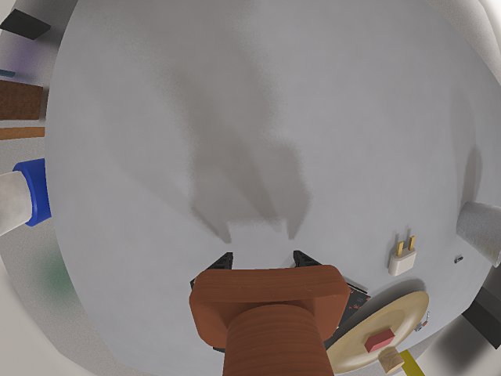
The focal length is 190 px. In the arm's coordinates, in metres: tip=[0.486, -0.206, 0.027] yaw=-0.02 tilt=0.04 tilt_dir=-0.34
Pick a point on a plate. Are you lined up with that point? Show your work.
Plate: pixel (388, 320)
Going straight down, the gripper lands at: (261, 247)
Gap right in the image ~ 0.221 m
Gap up in the image ~ -0.179 m
Image right, in the arm's axes = (cos(yaw), sin(yaw)) = (cos(-0.02), sin(-0.02)) = (1.000, -0.020)
Image up, in the arm's axes = (-sin(yaw), cos(yaw)) = (0.020, 1.000)
Move = gap right * image right + gap up * image up = 0.221 * (1.000, -0.020) + (-0.179) * (0.020, 1.000) = (0.217, -0.183) m
New position = tip + move = (0.486, -0.206) + (0.217, -0.183) = (0.703, -0.389) m
Distance to move = sqrt(0.217**2 + (-0.183)**2) = 0.284 m
Lined up (within 0.02 m)? 0.284 >= 0.02, so no
